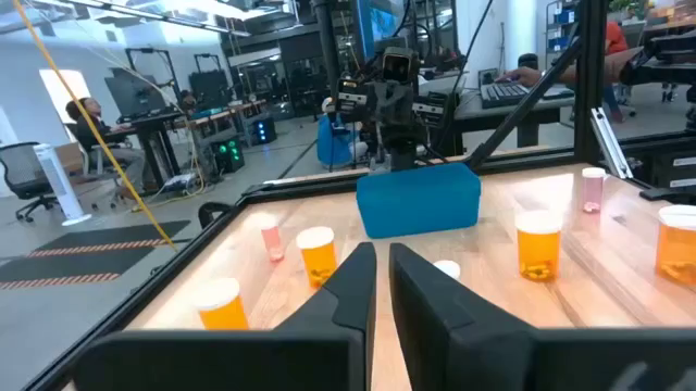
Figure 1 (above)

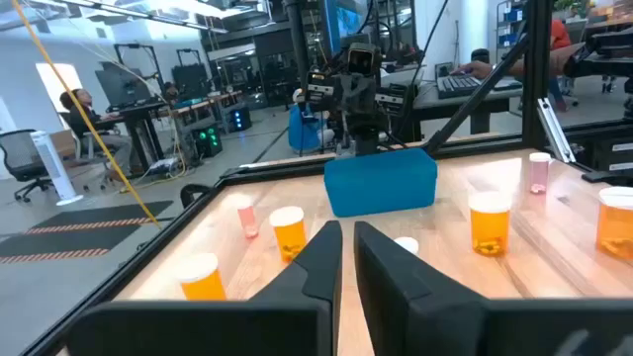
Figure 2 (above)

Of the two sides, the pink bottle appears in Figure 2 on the right.
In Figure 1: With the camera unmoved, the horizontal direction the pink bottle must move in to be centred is left.
